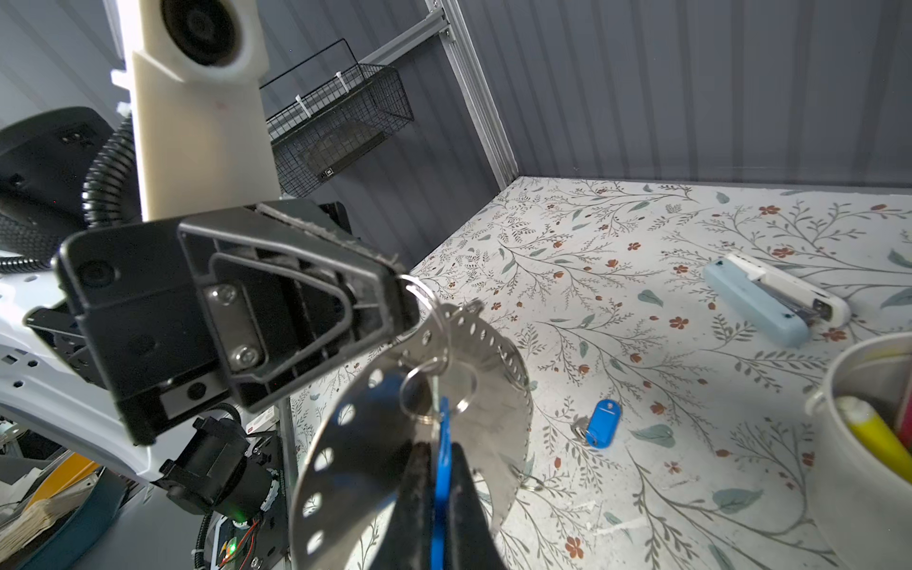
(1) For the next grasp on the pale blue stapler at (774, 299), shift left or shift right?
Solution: right
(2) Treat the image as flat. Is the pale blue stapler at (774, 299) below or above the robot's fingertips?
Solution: above
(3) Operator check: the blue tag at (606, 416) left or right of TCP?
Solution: right
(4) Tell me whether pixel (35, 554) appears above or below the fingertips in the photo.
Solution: below
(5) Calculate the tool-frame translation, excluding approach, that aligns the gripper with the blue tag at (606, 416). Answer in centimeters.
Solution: 16.6 to the right / 16.7 down
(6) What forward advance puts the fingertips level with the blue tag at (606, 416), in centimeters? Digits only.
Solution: 15.9
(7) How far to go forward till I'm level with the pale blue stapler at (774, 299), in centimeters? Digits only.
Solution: 18.6
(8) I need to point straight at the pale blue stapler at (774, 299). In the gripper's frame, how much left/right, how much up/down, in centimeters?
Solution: 30.7 to the right / 6.0 down
